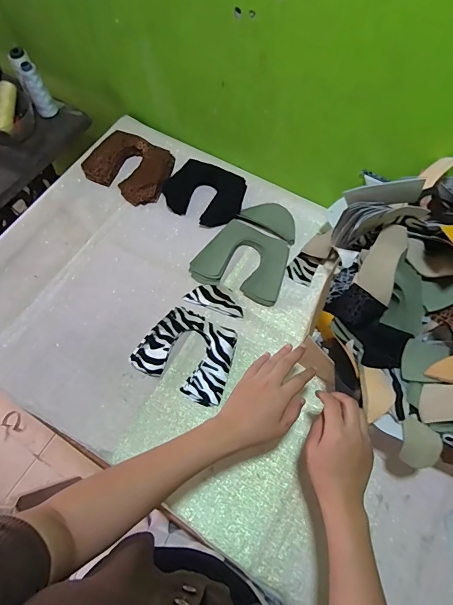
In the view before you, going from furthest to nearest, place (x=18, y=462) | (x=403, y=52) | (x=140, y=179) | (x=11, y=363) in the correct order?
(x=18, y=462), (x=140, y=179), (x=11, y=363), (x=403, y=52)

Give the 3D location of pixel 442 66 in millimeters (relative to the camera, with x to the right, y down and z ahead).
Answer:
(267, -292, 468)

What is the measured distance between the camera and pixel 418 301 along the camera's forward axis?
20.39 inches

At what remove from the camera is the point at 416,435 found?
0.456m

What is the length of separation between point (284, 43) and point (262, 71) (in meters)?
0.059

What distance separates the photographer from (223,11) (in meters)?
0.550

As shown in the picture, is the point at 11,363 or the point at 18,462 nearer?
the point at 11,363

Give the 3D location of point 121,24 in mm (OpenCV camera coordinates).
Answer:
(-185, -489, 667)

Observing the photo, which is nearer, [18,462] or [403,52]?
[403,52]

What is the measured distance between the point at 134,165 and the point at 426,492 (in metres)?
0.772

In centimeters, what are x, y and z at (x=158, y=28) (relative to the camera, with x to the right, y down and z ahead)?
(-11.5, -46.3, 64.0)

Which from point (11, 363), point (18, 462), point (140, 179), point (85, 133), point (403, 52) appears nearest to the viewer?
point (403, 52)

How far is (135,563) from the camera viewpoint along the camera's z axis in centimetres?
32.1

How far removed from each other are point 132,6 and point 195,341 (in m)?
0.565

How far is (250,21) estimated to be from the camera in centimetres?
54.0

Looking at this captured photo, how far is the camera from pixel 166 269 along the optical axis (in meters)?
0.697

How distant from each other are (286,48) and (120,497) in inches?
24.20

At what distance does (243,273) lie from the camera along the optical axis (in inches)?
27.16

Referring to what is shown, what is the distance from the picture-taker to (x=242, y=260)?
0.704 m

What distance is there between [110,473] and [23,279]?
0.450 metres

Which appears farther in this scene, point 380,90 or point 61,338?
point 61,338

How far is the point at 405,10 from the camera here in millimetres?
441

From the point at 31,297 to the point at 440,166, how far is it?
0.691m
